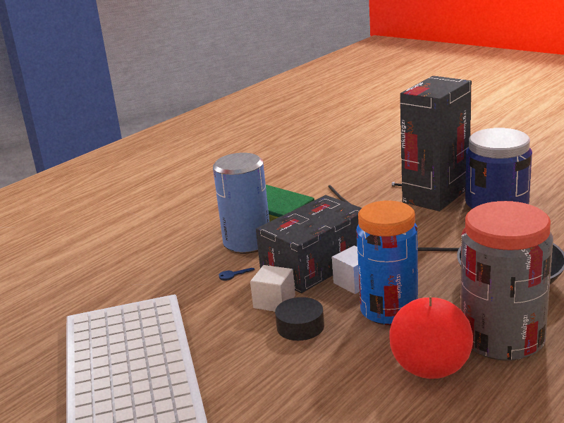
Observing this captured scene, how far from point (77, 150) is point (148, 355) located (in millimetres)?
2993

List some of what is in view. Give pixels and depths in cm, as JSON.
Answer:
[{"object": "jar", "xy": [386, 259], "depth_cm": 82.4}]

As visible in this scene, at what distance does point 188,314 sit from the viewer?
0.922 m

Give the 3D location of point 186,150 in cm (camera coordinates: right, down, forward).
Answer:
(-17.3, -11.0, 141.3)

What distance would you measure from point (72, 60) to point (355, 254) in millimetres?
2893

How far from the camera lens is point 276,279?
902 mm

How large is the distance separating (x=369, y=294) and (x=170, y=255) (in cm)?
32.1

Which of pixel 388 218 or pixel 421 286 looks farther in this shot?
pixel 421 286

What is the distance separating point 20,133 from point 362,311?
3643 millimetres

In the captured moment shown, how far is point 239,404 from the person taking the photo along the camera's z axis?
0.769m

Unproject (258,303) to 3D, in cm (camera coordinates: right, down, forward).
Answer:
(-2.8, 10.8, 91.5)

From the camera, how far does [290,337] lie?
0.857 m

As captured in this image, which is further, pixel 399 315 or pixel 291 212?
pixel 291 212

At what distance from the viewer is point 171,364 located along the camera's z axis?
808 mm

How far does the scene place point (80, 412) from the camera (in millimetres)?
752

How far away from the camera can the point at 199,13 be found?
4338mm

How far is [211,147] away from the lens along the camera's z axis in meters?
1.415

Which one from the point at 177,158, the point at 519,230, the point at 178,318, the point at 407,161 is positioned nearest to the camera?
the point at 519,230
